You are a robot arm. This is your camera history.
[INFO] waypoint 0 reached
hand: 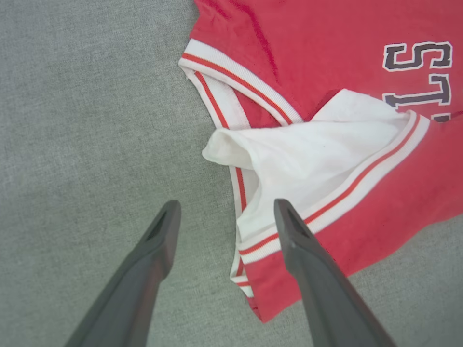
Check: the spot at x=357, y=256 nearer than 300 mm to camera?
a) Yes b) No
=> a
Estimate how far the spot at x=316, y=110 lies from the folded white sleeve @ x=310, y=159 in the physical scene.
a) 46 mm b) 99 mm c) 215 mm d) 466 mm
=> a
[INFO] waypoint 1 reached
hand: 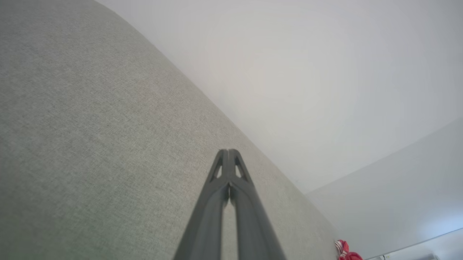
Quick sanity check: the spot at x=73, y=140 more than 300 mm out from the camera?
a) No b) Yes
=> a
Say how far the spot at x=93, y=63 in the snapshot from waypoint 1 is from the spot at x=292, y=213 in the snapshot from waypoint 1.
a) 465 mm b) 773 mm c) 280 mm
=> a
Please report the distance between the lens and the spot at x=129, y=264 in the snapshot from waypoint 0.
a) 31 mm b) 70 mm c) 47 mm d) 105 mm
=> b
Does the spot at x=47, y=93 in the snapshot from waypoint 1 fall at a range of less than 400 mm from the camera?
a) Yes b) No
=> a
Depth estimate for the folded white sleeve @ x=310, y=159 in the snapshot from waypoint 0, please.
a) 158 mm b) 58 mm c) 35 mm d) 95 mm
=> a
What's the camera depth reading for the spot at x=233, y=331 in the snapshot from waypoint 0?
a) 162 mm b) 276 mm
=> a
